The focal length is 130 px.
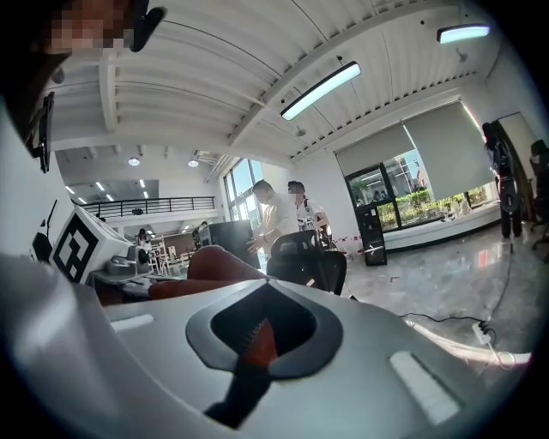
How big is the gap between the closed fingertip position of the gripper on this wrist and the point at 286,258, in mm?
696

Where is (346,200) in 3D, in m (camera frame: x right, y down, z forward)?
(1.809, -0.393, 2.860)

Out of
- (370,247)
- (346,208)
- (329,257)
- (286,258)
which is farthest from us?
(346,208)

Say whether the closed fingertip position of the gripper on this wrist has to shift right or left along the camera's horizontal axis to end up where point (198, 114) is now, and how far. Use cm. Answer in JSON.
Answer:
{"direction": "left", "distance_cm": 110.9}

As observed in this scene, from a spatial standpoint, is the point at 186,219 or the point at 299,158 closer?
the point at 299,158

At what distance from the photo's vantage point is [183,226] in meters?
7.235

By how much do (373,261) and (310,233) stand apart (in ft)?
7.192

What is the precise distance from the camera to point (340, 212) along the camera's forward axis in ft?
9.664

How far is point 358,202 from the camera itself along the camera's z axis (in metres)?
2.840

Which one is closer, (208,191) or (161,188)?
(161,188)

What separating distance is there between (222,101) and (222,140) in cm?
78.4

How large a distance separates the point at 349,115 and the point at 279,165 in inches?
83.81

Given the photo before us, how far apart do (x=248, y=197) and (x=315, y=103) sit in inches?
186.81

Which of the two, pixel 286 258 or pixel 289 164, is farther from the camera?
pixel 289 164

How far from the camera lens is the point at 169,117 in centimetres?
134.8

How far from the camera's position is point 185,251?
7.211 m

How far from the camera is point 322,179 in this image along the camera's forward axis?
321.3 centimetres

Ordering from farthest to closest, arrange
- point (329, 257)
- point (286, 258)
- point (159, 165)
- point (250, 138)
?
point (159, 165)
point (250, 138)
point (286, 258)
point (329, 257)

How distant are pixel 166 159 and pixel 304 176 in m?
7.905

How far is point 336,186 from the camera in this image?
298.7 centimetres

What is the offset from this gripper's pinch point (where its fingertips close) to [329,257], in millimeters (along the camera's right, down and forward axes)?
(300, 153, 493)

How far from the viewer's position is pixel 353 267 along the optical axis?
2228 millimetres

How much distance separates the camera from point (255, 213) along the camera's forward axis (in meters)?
5.743

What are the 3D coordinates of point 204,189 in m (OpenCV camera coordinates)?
(-4.264, -1.707, 7.712)

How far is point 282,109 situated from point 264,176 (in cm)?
288.3

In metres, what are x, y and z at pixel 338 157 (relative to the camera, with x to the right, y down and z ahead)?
(1.763, -1.551, 3.002)

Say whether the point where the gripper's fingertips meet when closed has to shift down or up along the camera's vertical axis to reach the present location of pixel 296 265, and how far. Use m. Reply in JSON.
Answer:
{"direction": "down", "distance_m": 0.226}
